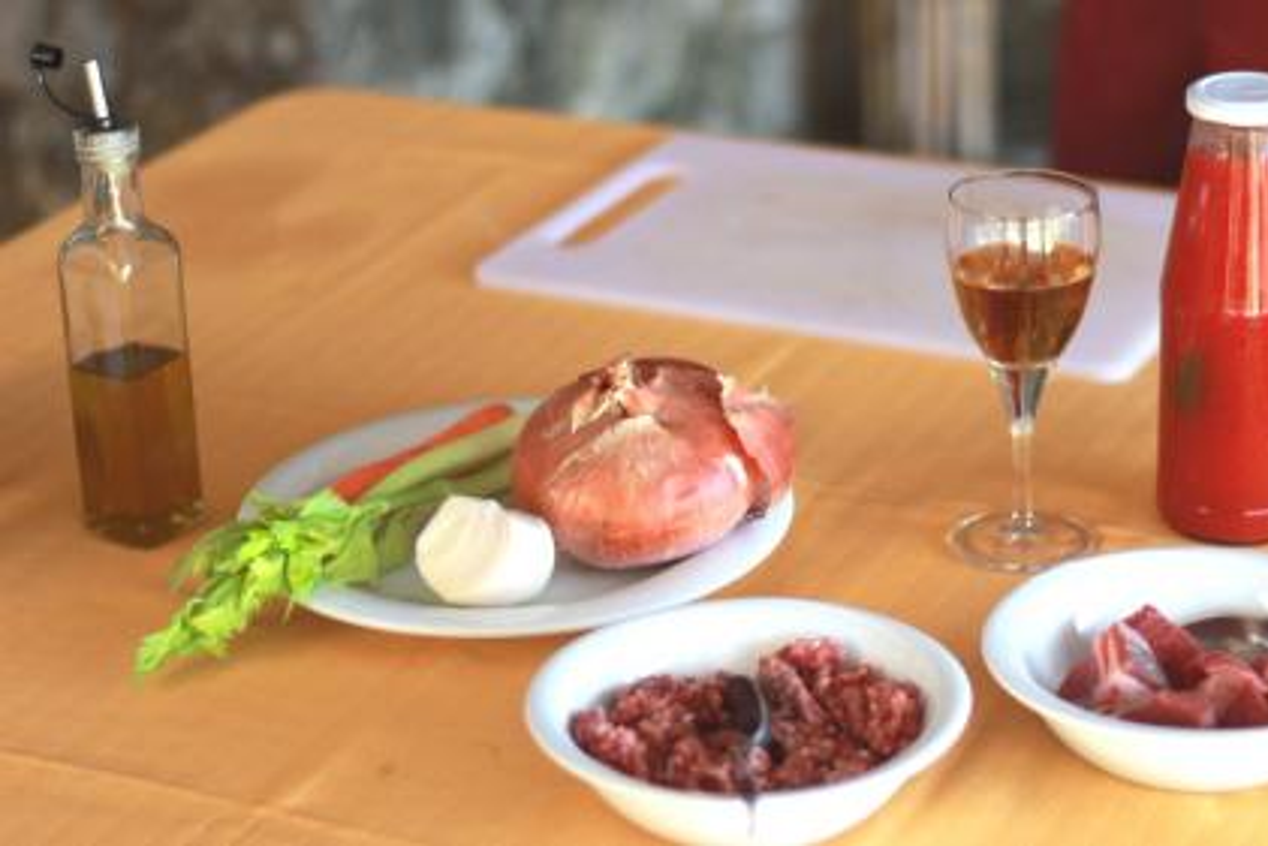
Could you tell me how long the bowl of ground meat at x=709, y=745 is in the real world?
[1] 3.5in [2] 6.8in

2

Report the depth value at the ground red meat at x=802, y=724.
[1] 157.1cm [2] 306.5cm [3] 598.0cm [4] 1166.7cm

1

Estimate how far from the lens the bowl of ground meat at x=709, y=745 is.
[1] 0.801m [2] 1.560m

2

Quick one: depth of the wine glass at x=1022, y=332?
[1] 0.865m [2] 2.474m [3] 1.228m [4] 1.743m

4

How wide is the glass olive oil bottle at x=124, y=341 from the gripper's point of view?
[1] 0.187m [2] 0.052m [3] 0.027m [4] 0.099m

2

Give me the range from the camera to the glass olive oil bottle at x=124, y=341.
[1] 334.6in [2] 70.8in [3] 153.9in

2

